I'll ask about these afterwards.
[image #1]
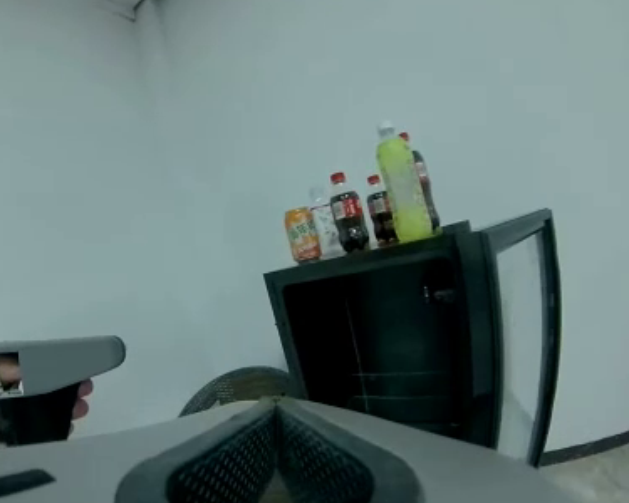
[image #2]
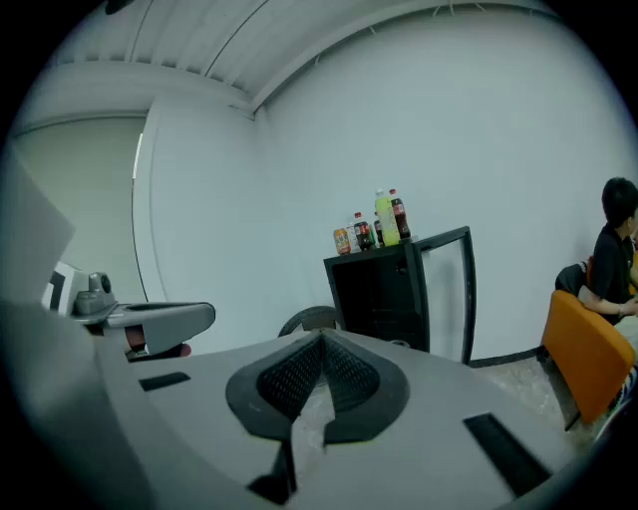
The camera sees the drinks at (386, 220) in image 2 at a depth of 21 inches.
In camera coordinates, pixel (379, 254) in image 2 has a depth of 21 inches.
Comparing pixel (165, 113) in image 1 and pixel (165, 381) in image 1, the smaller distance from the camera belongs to pixel (165, 381) in image 1.
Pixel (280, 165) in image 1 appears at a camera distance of 35 inches.
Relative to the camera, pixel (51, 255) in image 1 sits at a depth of 23 inches.
